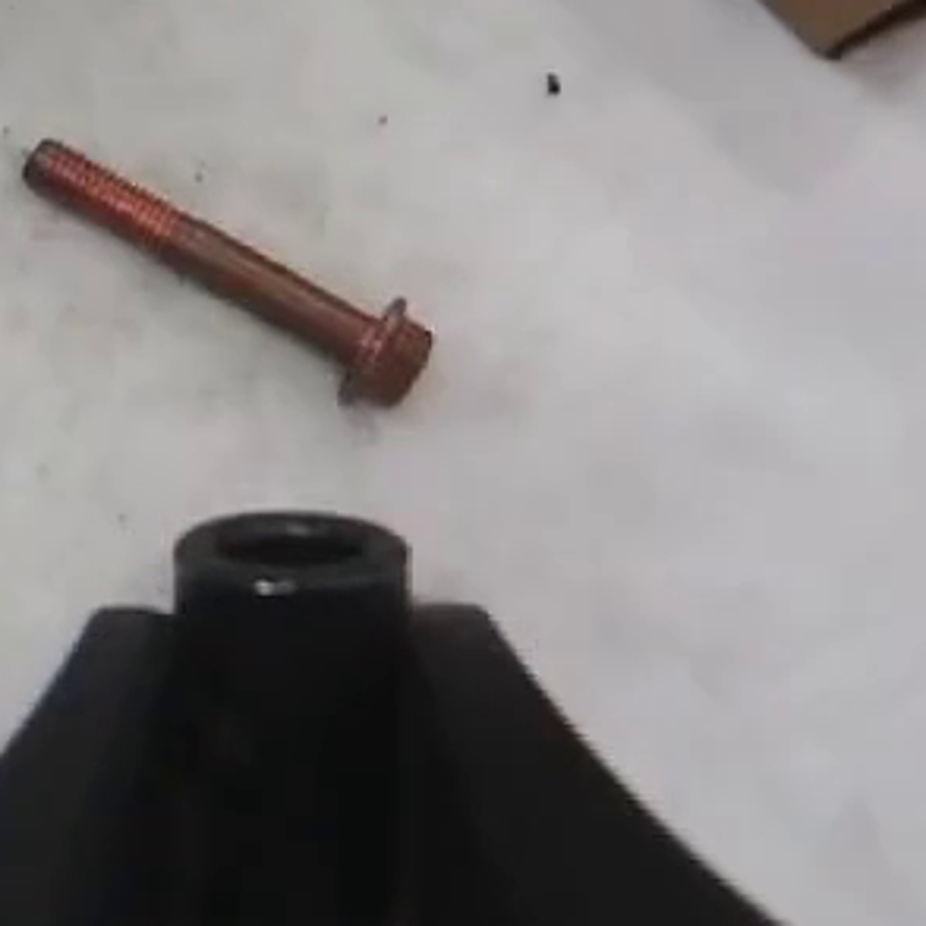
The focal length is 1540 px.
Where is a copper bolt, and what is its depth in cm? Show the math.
Pixel: (382, 348)
Edges: (84, 155), (418, 380)
Span in the image = sqrt((418 - 84)^2 + (380 - 155)^2) = 403 px
Actual span: about 6.7 cm
Depth = focal length * actual span / span in the image = 1540 * 6.7 / 403 = 25.6 cm
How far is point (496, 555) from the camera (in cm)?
26.7
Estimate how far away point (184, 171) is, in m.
0.268
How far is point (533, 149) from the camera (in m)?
0.285
